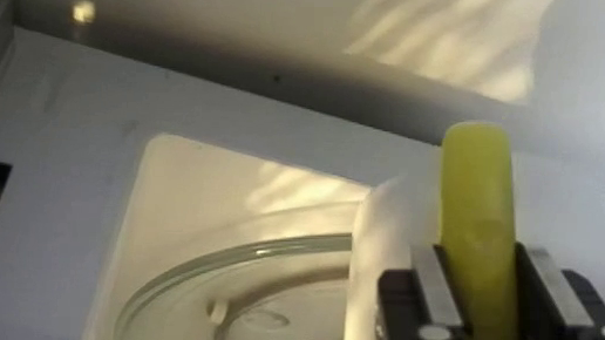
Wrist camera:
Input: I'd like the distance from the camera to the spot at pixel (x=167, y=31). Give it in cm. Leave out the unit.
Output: 28.6
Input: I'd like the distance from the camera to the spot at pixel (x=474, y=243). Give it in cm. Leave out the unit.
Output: 16.6
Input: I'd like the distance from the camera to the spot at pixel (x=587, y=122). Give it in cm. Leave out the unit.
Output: 29.8
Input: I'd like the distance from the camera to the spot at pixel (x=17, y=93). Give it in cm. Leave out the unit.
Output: 25.6
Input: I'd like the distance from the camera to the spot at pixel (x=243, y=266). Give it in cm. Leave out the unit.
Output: 31.4
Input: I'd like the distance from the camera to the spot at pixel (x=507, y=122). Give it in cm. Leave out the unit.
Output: 30.3
